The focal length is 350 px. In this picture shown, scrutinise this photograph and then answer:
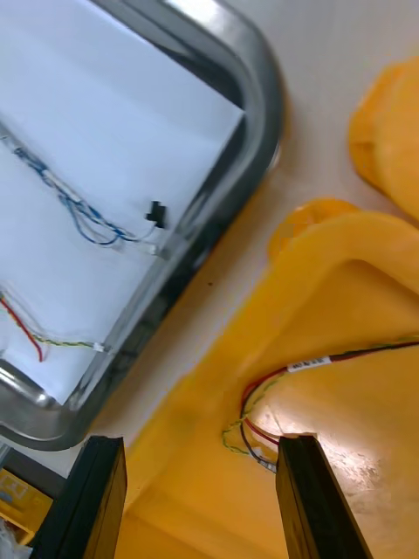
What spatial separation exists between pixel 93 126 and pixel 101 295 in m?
0.090

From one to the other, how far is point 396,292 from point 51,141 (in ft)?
0.616

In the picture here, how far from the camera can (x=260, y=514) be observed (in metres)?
0.249

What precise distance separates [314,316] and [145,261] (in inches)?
3.76

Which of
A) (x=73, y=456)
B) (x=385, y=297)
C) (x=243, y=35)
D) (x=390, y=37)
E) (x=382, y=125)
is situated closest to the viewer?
(x=382, y=125)

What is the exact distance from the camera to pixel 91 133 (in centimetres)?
16.5

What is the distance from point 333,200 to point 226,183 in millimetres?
57

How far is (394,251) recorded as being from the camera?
102 mm

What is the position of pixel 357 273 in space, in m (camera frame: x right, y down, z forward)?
(0.078, -0.003, 0.172)

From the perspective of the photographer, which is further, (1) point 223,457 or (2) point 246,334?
(1) point 223,457

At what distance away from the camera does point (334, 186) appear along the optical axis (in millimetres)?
161

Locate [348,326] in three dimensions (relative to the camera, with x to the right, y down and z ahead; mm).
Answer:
(78, 25, 183)

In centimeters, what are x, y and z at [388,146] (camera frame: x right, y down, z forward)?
(5.0, -3.6, 9.2)

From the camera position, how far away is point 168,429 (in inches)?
5.62

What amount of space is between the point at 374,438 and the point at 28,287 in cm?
22.8

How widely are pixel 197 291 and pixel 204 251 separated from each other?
45mm

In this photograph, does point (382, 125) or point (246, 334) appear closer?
point (382, 125)

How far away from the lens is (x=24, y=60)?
157mm

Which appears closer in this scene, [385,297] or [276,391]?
[385,297]

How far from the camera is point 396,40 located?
13.7cm

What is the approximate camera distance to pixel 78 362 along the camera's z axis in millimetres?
222

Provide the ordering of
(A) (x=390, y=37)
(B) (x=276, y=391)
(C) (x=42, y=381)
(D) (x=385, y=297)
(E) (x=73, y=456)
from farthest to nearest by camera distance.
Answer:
(E) (x=73, y=456) → (C) (x=42, y=381) → (B) (x=276, y=391) → (D) (x=385, y=297) → (A) (x=390, y=37)

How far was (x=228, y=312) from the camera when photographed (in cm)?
19.2
